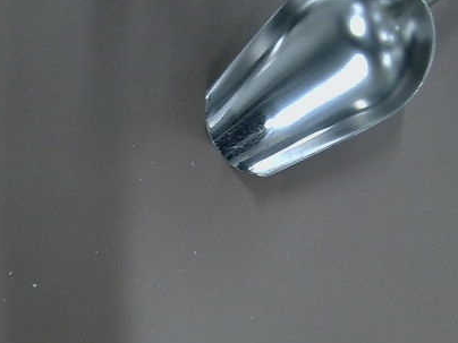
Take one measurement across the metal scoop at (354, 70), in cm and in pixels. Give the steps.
Real size ≈ 10.2 cm
Opposite edges: (286, 2), (395, 111)
Apparent size = √((395 - 286)² + (111 - 2)²) = 154 px
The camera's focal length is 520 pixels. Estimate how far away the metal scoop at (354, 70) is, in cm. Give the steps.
Depth = focal length · real size / apparent size = 520 · 10.2 / 154 = 34.4 cm
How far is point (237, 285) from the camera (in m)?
0.383
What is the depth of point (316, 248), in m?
0.380
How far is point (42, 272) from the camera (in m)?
0.386
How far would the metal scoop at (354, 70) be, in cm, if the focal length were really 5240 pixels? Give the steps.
Depth = focal length · real size / apparent size = 5240 · 10.2 / 154 = 347.1 cm
